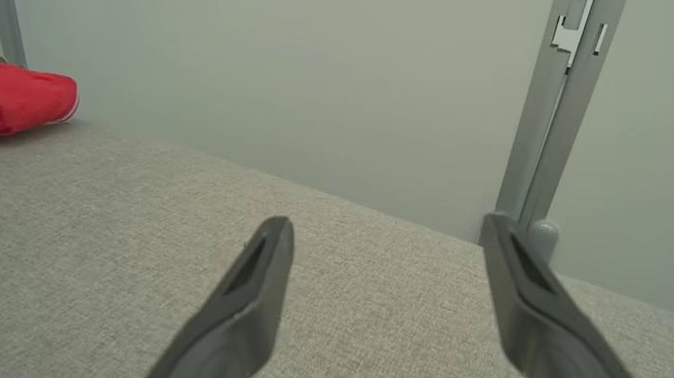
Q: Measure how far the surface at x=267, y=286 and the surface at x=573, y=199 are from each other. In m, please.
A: Around 0.575 metres, point to point.
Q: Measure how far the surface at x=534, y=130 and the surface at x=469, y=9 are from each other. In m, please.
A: Around 0.160 metres, point to point.
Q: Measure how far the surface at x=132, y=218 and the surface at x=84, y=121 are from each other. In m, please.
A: Around 0.202 metres, point to point.
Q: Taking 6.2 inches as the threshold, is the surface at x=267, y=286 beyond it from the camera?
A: no
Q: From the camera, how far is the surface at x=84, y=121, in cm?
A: Looks like 46.1 centimetres.
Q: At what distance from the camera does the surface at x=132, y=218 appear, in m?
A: It's about 0.310 metres away.
